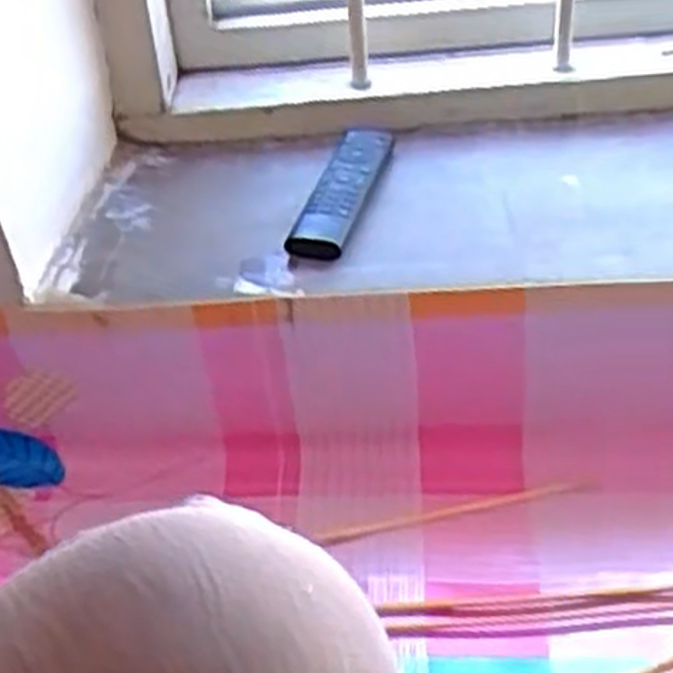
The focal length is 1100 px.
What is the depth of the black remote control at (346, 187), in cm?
89.6
